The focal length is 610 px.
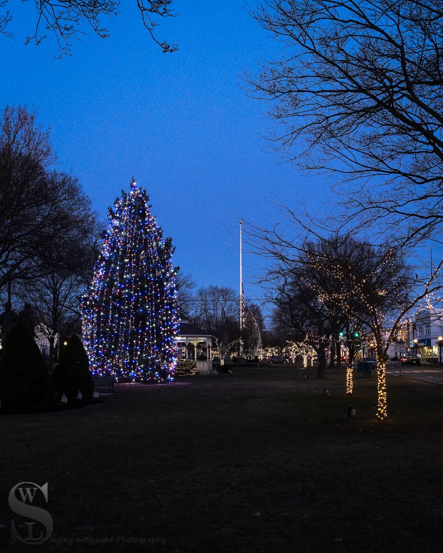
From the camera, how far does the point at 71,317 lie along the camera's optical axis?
177 ft

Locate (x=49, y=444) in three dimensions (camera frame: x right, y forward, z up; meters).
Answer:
(-3.11, 10.98, -3.05)

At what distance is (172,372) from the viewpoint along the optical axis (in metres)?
33.7

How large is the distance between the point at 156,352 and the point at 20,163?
14.4 metres

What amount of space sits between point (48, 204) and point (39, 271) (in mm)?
2564

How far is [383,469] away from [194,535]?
13.3 ft

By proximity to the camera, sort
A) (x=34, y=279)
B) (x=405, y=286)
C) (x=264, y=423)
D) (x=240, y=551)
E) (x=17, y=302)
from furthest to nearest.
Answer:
(x=17, y=302), (x=34, y=279), (x=405, y=286), (x=264, y=423), (x=240, y=551)

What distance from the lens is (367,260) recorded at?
24.7 metres

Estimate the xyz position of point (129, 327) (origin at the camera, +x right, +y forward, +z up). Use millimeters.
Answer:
(-4798, 31688, -2662)

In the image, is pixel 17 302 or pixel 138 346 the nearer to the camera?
pixel 138 346

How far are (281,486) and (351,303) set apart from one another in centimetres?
1276

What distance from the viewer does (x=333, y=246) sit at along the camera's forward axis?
42.7ft

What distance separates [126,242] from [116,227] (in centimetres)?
98

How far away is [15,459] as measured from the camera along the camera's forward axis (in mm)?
9359

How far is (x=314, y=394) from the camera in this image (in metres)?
23.8

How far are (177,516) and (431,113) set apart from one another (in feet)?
20.5

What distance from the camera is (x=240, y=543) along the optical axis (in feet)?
17.3

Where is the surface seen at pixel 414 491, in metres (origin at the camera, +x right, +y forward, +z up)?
(2.30, 7.24, -2.57)

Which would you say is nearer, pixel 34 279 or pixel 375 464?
pixel 375 464

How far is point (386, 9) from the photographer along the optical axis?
26.1 feet

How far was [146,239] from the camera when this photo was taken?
3347cm

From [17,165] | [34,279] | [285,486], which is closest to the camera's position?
[285,486]

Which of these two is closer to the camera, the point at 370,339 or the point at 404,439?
the point at 404,439
